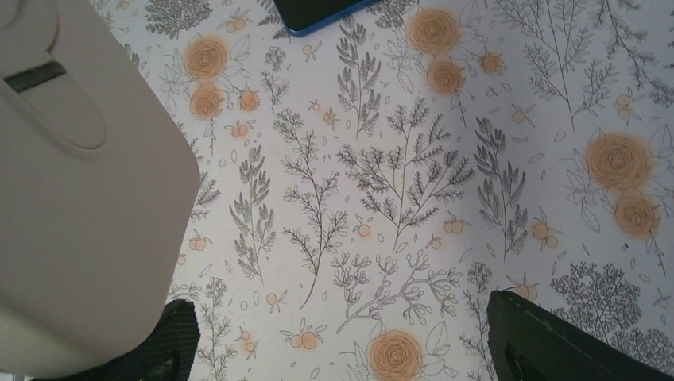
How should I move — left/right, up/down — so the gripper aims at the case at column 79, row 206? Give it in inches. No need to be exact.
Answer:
left: 2 inches and up: 2 inches
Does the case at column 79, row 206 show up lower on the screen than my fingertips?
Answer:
no
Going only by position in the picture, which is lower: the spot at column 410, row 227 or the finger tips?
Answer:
the finger tips
